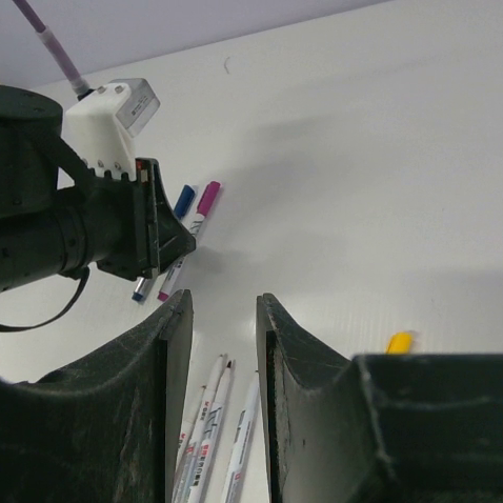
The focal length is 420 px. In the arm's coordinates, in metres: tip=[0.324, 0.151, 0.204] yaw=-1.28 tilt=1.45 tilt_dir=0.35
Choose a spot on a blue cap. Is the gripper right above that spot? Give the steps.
Blue cap: pixel (186, 197)
Spot straight below the gripper: (351, 399)
Offset right in the image ≈ -0.149 m
Offset up in the image ≈ 0.227 m
Image right, in the arm's axes = (cos(yaw), sin(yaw)) = (cos(-1.28), sin(-1.28)) = (0.287, -0.958)
Image up, in the arm's axes = (-sin(yaw), cos(yaw)) = (0.958, 0.287)
Move = offset right × image right + offset up × image up = -0.149 × (0.287, -0.958) + 0.227 × (0.958, 0.287) = (0.175, 0.208) m
New position = tip + move = (0.324, 0.151) + (0.175, 0.208) = (0.499, 0.359) m
Distance to move = √(0.175² + 0.208²) = 0.272 m
Lined up (within 0.02 m)? 0.272 ≥ 0.02, so no
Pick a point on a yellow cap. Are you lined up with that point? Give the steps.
Yellow cap: pixel (402, 341)
Spot straight below the gripper: (351, 399)
Offset right in the image ≈ 0.044 m
Offset up in the image ≈ 0.035 m
Image right, in the arm's axes = (cos(yaw), sin(yaw)) = (cos(-1.28), sin(-1.28)) = (0.287, -0.958)
Image up, in the arm's axes = (-sin(yaw), cos(yaw)) = (0.958, 0.287)
Move = offset right × image right + offset up × image up = 0.044 × (0.287, -0.958) + 0.035 × (0.958, 0.287) = (0.046, -0.032) m
New position = tip + move = (0.324, 0.151) + (0.046, -0.032) = (0.370, 0.119) m
Distance to move = √(0.046² + (-0.032)²) = 0.056 m
Lined up (within 0.02 m)? 0.056 ≥ 0.02, so no
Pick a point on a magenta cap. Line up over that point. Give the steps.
Magenta cap: pixel (213, 188)
Spot straight below the gripper: (351, 399)
Offset right in the image ≈ -0.115 m
Offset up in the image ≈ 0.226 m
Image right, in the arm's axes = (cos(yaw), sin(yaw)) = (cos(-1.28), sin(-1.28)) = (0.287, -0.958)
Image up, in the arm's axes = (-sin(yaw), cos(yaw)) = (0.958, 0.287)
Move = offset right × image right + offset up × image up = -0.115 × (0.287, -0.958) + 0.226 × (0.958, 0.287) = (0.184, 0.175) m
New position = tip + move = (0.324, 0.151) + (0.184, 0.175) = (0.508, 0.326) m
Distance to move = √(0.184² + 0.175²) = 0.254 m
Lined up before moving (within 0.02 m)? 0.254 ≥ 0.02, so no
